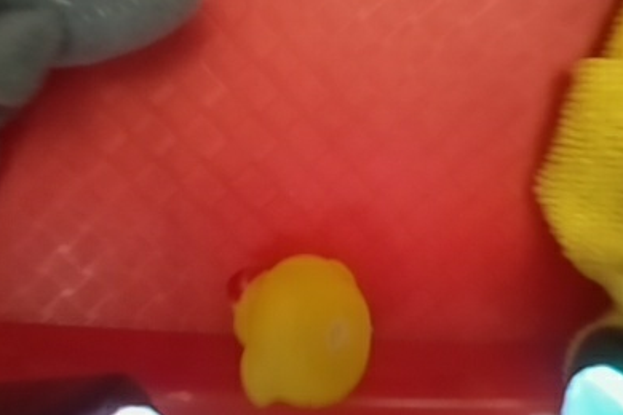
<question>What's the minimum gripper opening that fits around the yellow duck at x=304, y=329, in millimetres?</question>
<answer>29 mm or so.</answer>
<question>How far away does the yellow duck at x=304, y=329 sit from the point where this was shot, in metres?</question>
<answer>Somewhere near 0.108 m.</answer>
